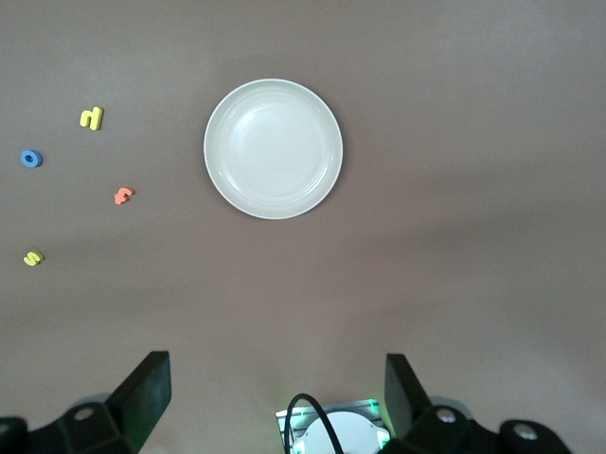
I want the one farther from the camera, the surface at <116, 316> or the surface at <221, 57>.
surface at <116, 316>
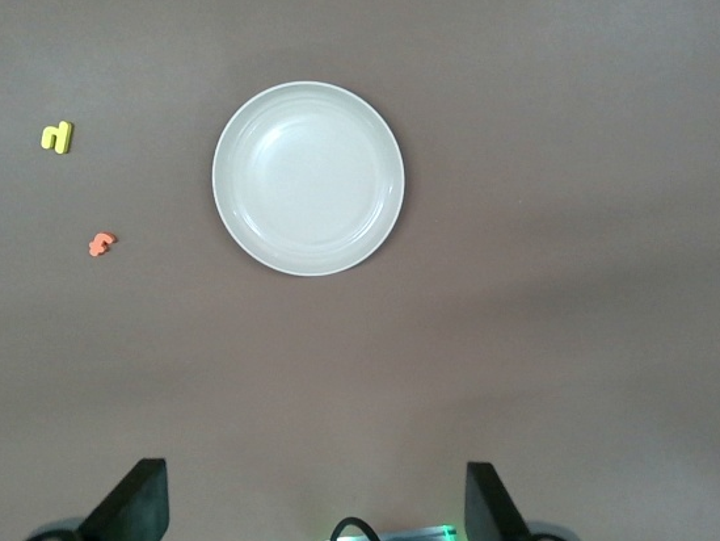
I want the one farther from the camera, the surface at <352, 0> or the surface at <417, 298>.
surface at <417, 298>
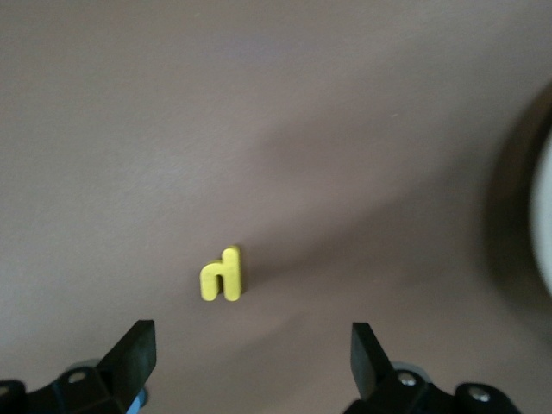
I want the one farther from the camera, the surface at <34, 264> or the surface at <304, 98>.
surface at <34, 264>
